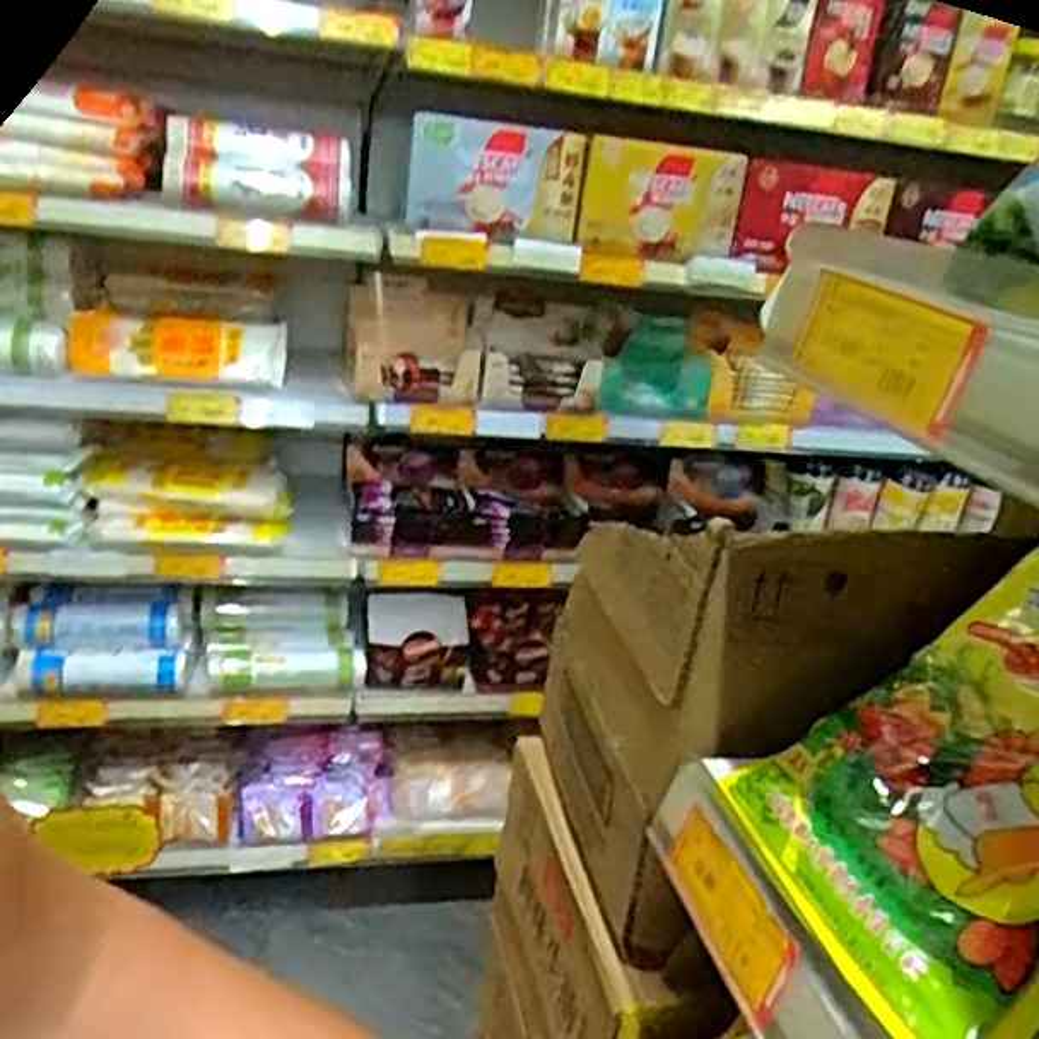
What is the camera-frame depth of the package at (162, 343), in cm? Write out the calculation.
Edge pixels: (65, 339), (287, 356)
True size across the line of sight ≈ 32.4 cm
Size in the image = √((287 - 65)² + (356 - 339)²) = 223 px
Focal length ≈ 980 px
Distance from the camera = focal length · true size / size in the image = 980 · 32.4 / 223 = 142.4 cm
